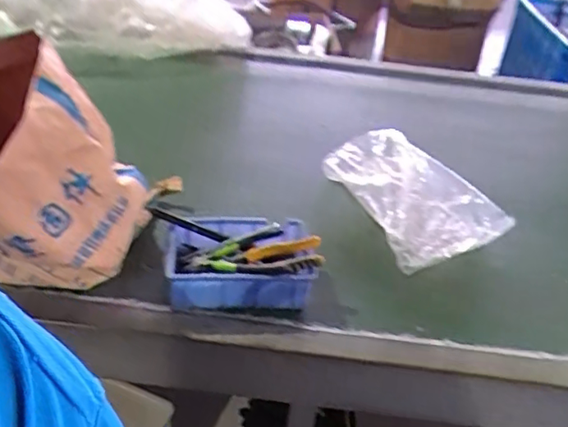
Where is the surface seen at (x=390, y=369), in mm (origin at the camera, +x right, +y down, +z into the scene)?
(135, 199, 732)

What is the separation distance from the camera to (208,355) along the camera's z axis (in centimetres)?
73.1

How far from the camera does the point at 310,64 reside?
1.241m

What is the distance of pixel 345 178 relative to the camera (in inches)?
42.75

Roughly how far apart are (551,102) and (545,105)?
0.013 m

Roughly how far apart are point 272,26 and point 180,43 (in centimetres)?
26.8

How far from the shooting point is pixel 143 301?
0.756 m

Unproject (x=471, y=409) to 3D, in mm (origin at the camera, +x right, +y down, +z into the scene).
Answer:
(245, 256, 752)

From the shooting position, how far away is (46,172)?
63.9 centimetres

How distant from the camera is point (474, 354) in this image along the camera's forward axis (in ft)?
2.505

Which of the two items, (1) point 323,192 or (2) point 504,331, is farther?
(1) point 323,192

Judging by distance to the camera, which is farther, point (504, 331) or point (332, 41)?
point (332, 41)

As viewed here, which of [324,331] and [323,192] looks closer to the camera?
[324,331]

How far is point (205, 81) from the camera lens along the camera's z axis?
4.039ft

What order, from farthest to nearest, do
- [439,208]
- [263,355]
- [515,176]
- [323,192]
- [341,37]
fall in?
[341,37]
[515,176]
[323,192]
[439,208]
[263,355]

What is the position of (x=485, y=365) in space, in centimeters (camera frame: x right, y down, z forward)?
(26.3, 19.9, 75.0)

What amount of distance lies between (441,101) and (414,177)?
0.307m

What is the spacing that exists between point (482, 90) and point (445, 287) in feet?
2.187

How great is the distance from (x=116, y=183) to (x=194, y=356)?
240 mm

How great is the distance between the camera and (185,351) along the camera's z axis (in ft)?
2.403

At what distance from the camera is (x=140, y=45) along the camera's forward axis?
1.415 m

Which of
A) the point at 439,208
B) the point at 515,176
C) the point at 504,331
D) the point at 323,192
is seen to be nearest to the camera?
the point at 504,331

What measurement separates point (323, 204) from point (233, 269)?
0.387 meters
